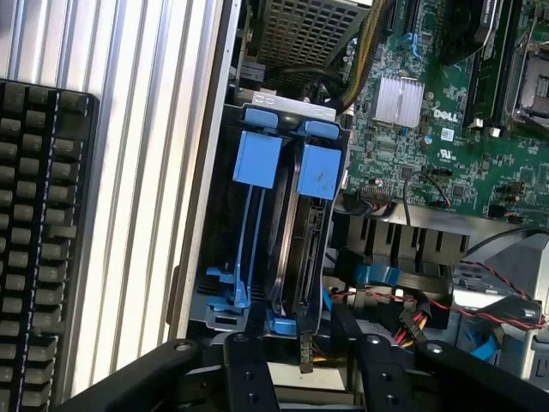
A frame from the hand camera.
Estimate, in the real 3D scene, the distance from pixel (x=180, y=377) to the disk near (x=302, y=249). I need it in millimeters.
around 105 mm
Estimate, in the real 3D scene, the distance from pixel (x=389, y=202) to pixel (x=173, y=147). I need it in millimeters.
around 216 mm
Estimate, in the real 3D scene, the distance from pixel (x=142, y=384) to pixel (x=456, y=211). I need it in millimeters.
around 342 mm
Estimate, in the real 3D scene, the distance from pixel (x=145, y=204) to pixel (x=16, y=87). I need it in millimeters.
around 138 mm
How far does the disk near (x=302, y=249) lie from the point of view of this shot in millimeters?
around 185 mm
